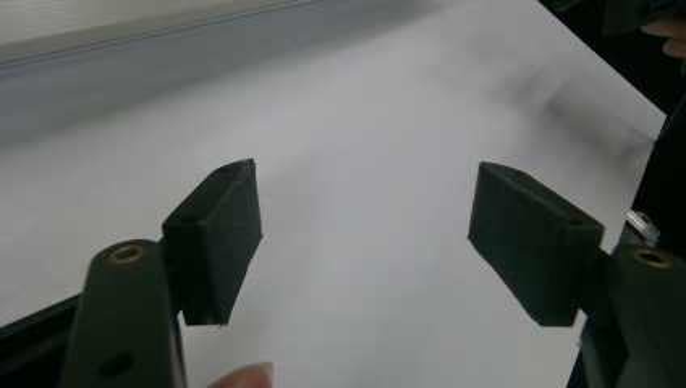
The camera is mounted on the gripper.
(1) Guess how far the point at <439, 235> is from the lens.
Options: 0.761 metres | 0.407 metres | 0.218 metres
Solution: 0.218 metres
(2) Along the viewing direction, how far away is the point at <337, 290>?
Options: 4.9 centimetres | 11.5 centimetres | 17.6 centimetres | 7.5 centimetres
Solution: 17.6 centimetres
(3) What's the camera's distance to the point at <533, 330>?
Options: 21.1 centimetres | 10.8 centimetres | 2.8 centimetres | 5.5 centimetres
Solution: 21.1 centimetres
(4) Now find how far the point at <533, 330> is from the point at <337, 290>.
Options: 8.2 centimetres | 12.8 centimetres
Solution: 12.8 centimetres
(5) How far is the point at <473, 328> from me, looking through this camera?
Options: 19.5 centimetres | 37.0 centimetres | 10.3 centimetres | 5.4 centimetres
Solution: 19.5 centimetres
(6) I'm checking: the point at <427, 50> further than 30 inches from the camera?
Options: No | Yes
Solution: No
